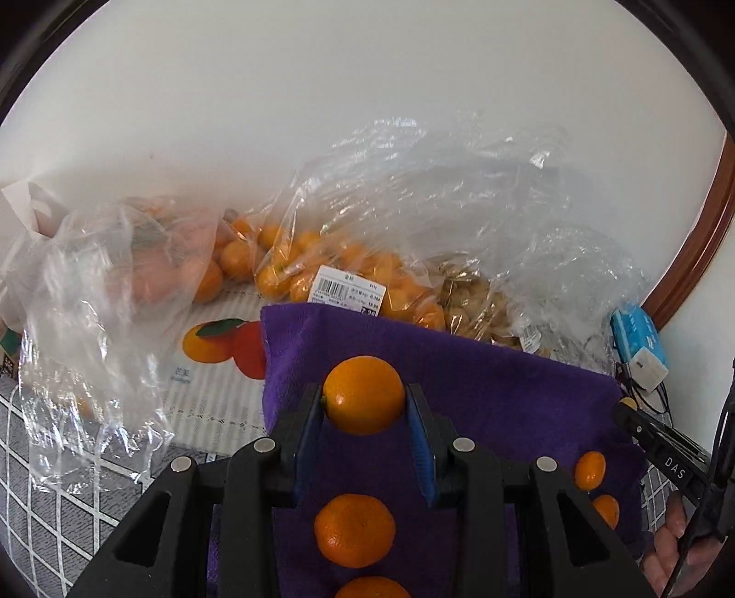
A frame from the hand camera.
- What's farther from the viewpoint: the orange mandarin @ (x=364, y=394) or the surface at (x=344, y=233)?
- The surface at (x=344, y=233)
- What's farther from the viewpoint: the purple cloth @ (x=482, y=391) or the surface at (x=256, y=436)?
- The purple cloth @ (x=482, y=391)
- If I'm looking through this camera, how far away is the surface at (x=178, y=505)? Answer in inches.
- 1.8 inches
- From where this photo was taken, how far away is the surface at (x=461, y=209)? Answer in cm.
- 23.7 centimeters
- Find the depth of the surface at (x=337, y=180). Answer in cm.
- 21.3 centimeters
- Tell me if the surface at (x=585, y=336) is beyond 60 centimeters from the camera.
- No
